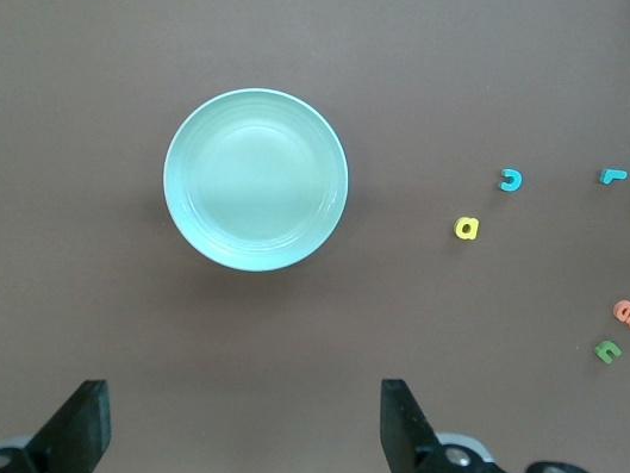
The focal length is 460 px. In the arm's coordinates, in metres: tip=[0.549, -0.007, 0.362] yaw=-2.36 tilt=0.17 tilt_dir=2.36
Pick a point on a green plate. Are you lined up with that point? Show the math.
Green plate: at (254, 179)
Going straight down, the gripper lands at: (264, 188)
Offset right in the picture ≈ -0.011 m
Offset up in the picture ≈ 0.011 m
Picture right, in the arm's axes = (cos(yaw), sin(yaw)) = (cos(-2.36), sin(-2.36)) = (-0.710, -0.704)
Picture up, in the arm's axes = (-sin(yaw), cos(yaw)) = (0.704, -0.710)
Move = offset right · picture right + offset up · picture up = -0.011 · (-0.710, -0.704) + 0.011 · (0.704, -0.710) = (0.016, 0.000) m
New position = tip + move = (0.549, -0.007) + (0.016, 0.000) = (0.565, -0.007) m
Distance to move = √(0.016² + 0.000²) = 0.016 m
Lined up (within 0.02 m)? 0.016 < 0.02, so yes
